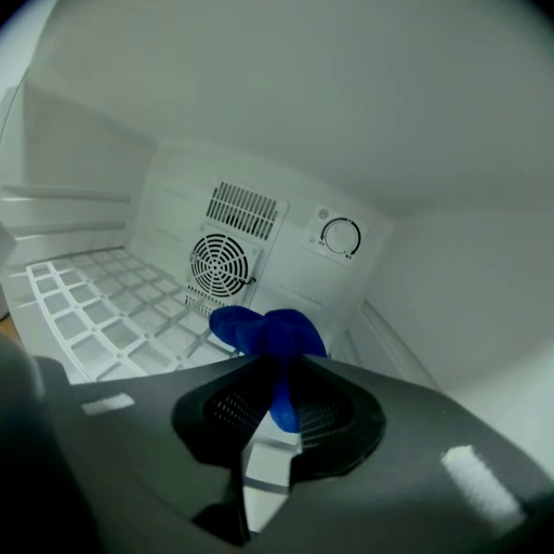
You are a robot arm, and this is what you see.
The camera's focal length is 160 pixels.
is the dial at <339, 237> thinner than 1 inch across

No

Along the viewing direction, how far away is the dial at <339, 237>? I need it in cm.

17.7 centimetres

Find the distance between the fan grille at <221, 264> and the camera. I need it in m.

0.189 metres

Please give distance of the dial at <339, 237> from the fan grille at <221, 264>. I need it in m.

0.142 metres

